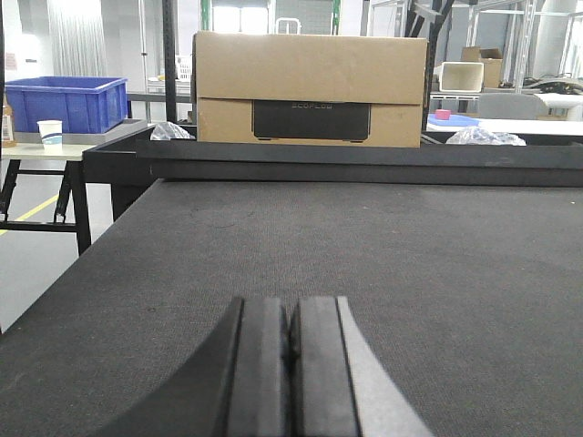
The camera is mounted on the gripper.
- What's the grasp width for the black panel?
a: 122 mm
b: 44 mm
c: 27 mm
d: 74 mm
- d
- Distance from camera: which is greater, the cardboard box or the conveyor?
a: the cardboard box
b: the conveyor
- a
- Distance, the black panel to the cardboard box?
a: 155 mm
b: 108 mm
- b
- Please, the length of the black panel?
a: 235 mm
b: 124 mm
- a
